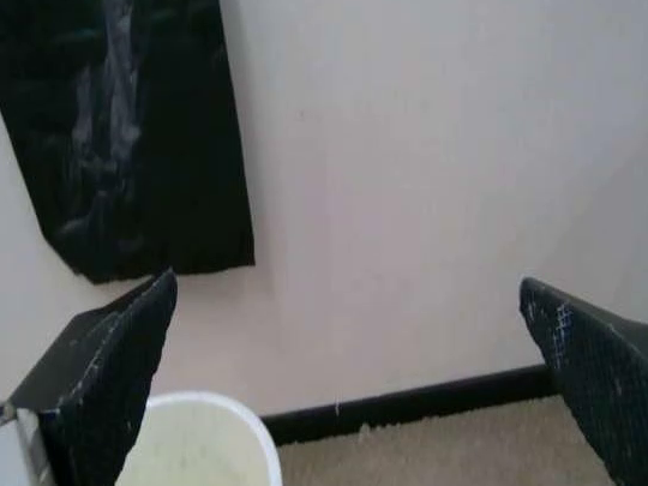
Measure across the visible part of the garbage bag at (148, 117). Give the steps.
Physical span ~ 31.7 cm
Endpoints: (11, 139), (234, 105)
Span in the image = sqrt((234 - 11)**2 + (139 - 105)**2) = 226 px
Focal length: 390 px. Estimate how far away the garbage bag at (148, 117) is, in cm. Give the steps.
Depth = focal length * physical span / span in the image = 390 * 31.7 / 226 = 54.7 cm
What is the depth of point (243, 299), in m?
0.645
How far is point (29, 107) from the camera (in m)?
0.523
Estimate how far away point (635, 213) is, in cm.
58.9
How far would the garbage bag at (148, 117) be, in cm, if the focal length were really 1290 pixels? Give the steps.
Depth = focal length * physical span / span in the image = 1290 * 31.7 / 226 = 180.9 cm
